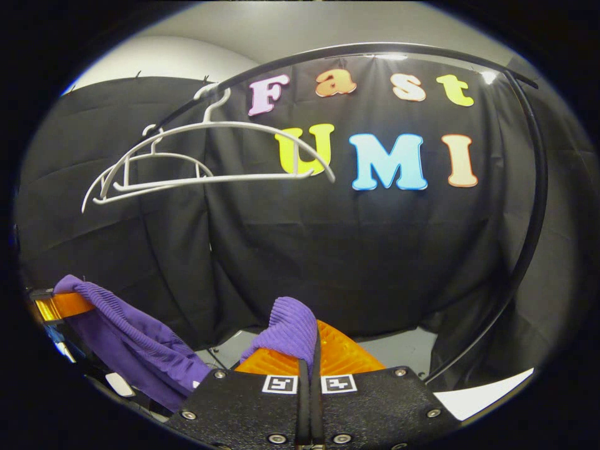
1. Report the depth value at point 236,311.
Approx. 123.1 cm
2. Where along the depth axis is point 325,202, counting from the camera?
Approx. 100.1 cm
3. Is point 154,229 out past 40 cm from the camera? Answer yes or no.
Yes
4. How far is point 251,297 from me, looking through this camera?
Approx. 120.2 cm
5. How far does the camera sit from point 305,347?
Approx. 9.7 cm
